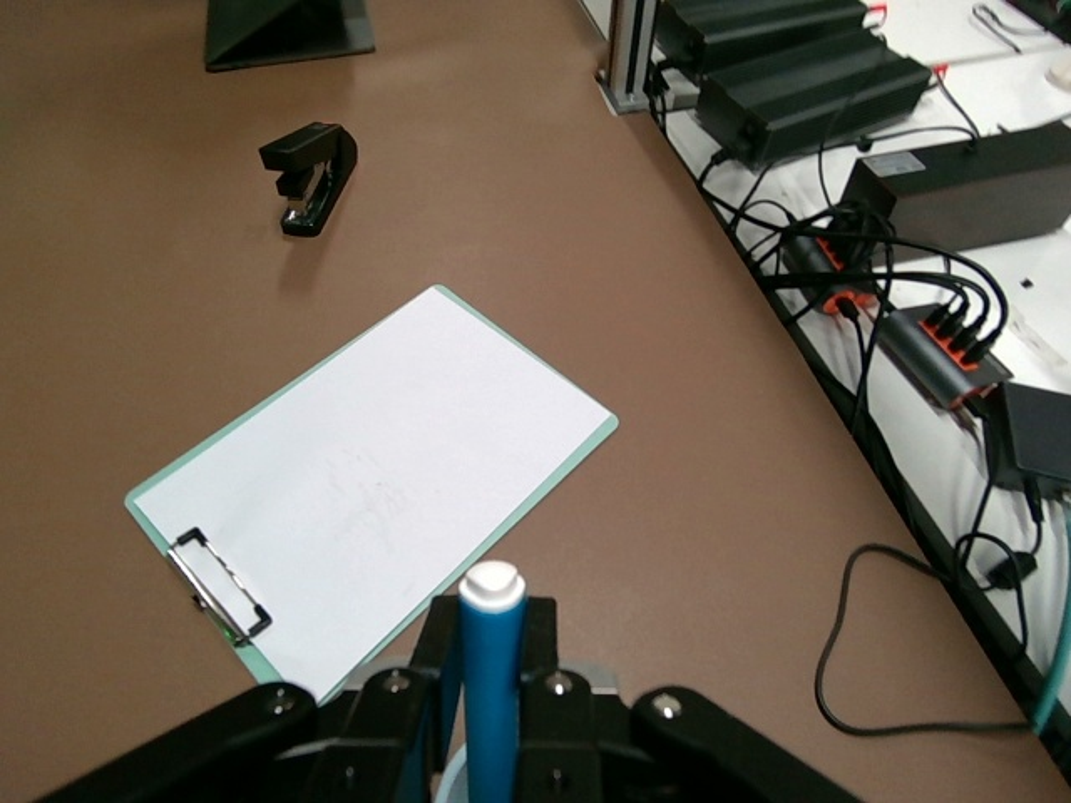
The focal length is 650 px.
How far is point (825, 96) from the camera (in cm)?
70.6
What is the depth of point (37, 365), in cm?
54.1
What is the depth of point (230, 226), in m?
0.645
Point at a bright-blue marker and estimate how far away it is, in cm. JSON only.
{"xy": [494, 668], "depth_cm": 15.3}
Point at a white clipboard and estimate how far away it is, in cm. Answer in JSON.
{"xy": [375, 484], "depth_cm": 47.9}
